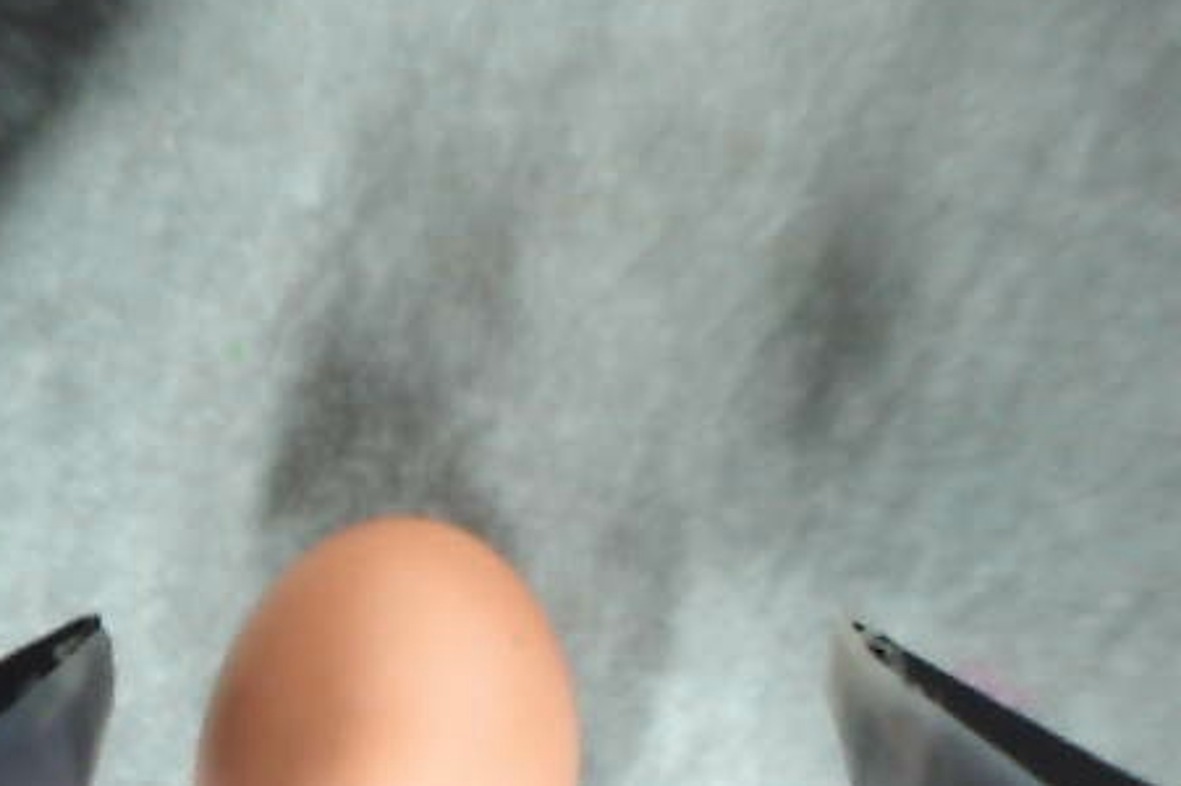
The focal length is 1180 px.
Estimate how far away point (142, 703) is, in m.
0.159
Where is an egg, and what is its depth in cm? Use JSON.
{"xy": [388, 779], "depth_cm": 11.9}
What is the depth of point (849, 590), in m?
0.149
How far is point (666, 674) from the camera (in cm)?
15.2
